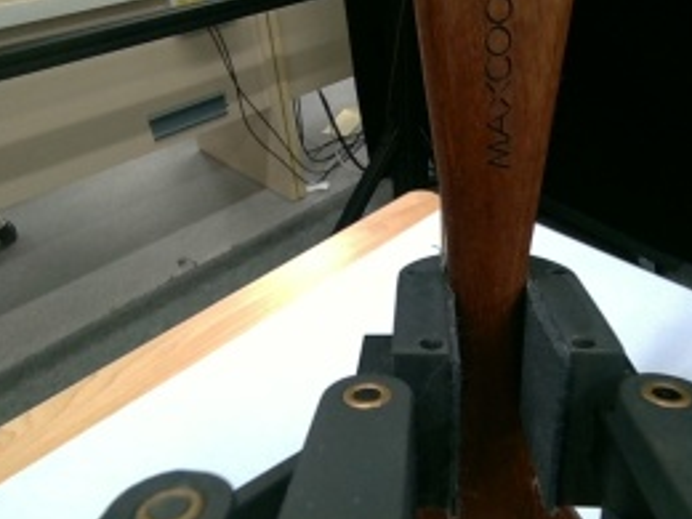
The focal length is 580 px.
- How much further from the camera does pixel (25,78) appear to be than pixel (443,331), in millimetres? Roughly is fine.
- approx. 1166 millimetres
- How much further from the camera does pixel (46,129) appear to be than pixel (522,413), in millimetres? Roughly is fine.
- approx. 1218 millimetres
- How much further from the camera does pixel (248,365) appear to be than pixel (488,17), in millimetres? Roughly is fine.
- approx. 428 millimetres
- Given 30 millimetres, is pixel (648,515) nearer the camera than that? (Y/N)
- N
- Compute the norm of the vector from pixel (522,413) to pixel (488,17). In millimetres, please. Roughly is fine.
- approx. 61 millimetres
